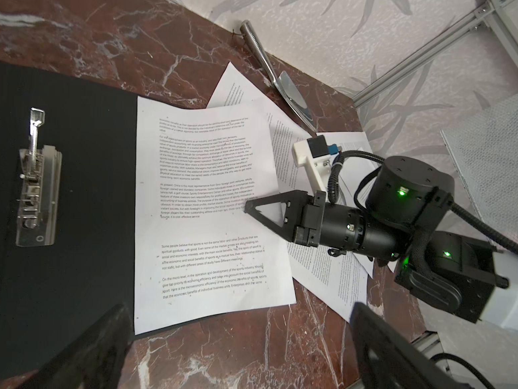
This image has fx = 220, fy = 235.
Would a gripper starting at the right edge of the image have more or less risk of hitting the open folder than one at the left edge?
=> less
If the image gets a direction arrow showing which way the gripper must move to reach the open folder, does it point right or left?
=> left
